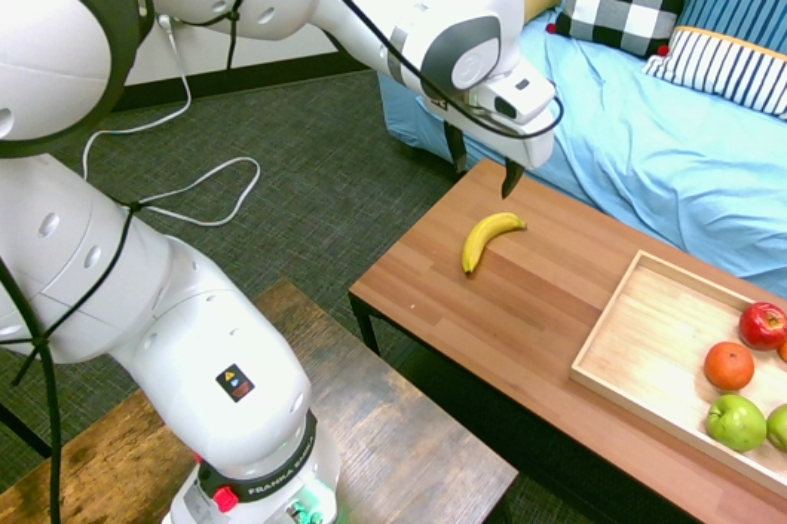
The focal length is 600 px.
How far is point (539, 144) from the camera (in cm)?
73.8
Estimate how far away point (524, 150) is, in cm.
75.8
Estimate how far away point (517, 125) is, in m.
0.72
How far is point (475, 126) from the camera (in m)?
0.80
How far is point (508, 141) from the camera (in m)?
0.77
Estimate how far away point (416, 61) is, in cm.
60.2
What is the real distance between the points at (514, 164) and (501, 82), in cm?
13.4
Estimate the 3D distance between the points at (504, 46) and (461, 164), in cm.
28.1
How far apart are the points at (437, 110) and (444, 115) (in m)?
0.01
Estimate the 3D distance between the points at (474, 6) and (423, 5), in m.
0.06
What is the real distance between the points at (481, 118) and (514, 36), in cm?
13.7
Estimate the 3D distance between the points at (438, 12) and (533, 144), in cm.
20.6
